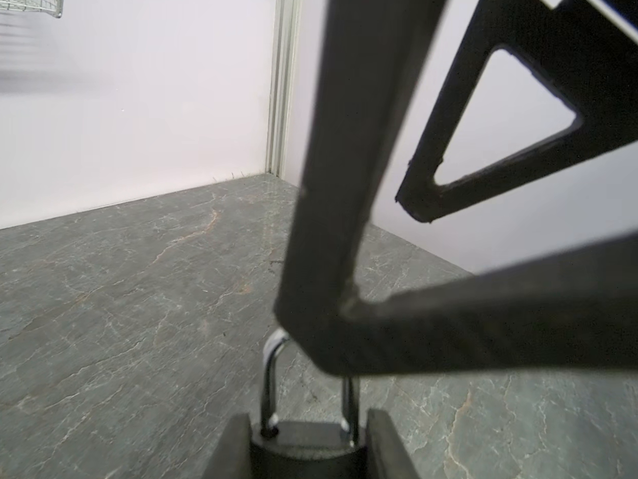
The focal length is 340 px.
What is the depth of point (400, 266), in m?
0.530
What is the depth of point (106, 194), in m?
0.593
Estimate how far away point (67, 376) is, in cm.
30.2
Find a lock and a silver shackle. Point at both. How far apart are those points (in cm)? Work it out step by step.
Lock: at (307, 456), depth ≈ 8.1 cm
Silver shackle: at (348, 407), depth ≈ 9.2 cm
Difference across the image ≈ 1.3 cm
Depth difference = 9.2 - 8.1 = 1.1 cm
Total distance = √(difference across the image² + depth difference²) = √(1.3² + 1.1²) = 1.7 cm
